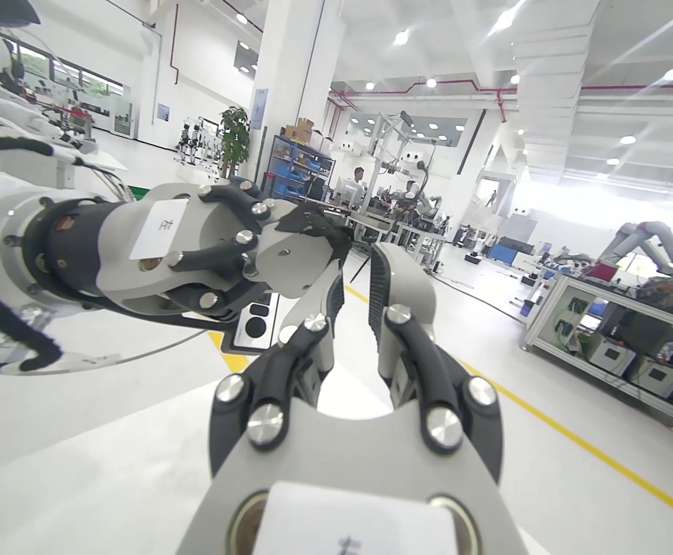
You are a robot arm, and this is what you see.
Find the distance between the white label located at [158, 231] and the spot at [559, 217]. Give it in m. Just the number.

7.40

